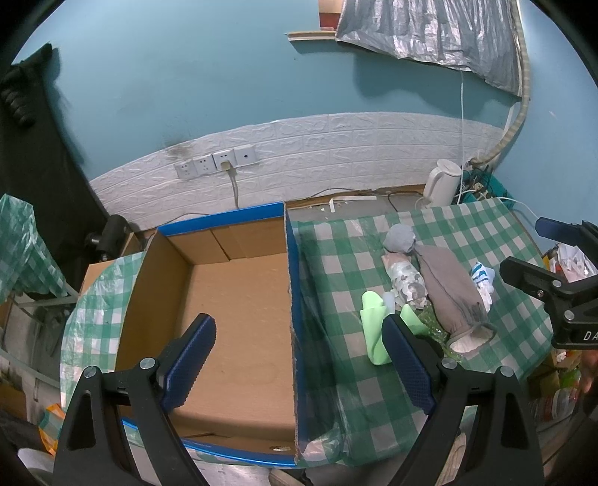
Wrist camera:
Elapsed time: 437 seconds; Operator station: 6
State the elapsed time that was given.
The elapsed time given is 437 seconds.
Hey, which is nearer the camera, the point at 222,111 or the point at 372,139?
the point at 222,111
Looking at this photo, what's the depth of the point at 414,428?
about 20.0 centimetres
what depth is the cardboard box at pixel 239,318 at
about 34.0 centimetres
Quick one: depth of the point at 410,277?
about 31.6 centimetres
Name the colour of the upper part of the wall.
Light blue.
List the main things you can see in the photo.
There is an open cardboard box, a checked tablecloth, a pile of crumpled cloth-like items, a white jug or kettle, wall sockets and black robot grippers.
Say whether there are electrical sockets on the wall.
Yes, there are.
